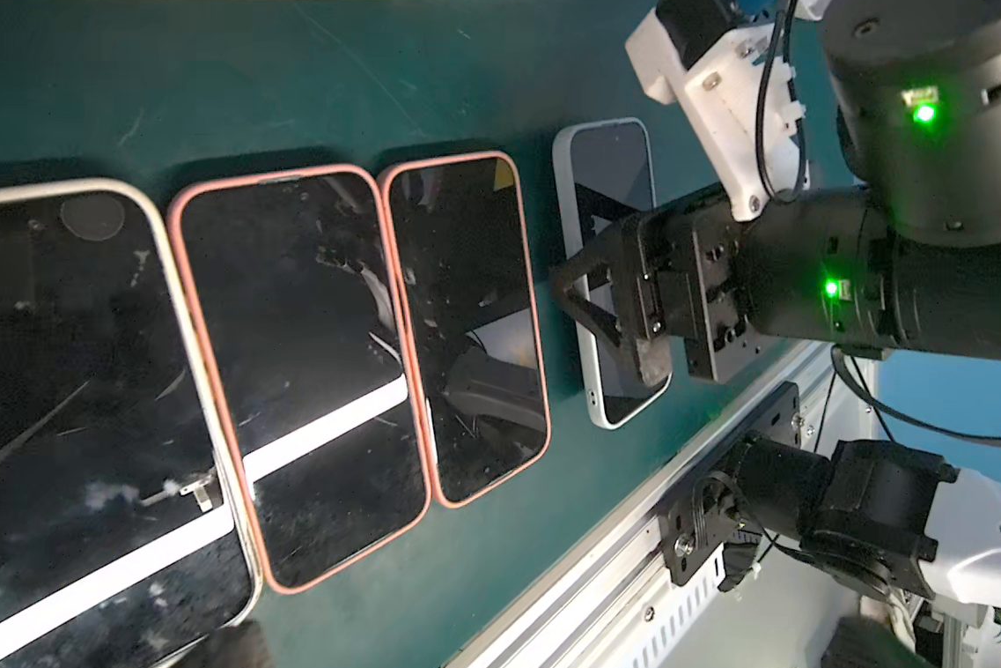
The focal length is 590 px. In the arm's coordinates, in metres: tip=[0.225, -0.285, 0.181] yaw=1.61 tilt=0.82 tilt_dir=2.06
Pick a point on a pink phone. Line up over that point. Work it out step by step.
Pink phone: at (453, 197)
Spot straight below the gripper: (238, 389)
Offset right in the image ≈ 0.094 m
Offset up in the image ≈ 0.062 m
Image right, in the arm's axes = (cos(yaw), sin(yaw)) = (cos(1.61), sin(1.61)) = (-0.039, 0.999)
Image up, in the arm's axes = (-sin(yaw), cos(yaw)) = (-0.999, -0.039)
Move = offset right · image right + offset up · image up = 0.094 · (-0.039, 0.999) + 0.062 · (-0.999, -0.039) = (-0.066, 0.091) m
New position = tip + move = (0.225, -0.285) + (-0.066, 0.091) = (0.159, -0.194) m
Length of the move = √((-0.066)² + 0.091²) = 0.112 m
Lined up before the move (within 0.02 m)? 0.112 ≥ 0.02, so no
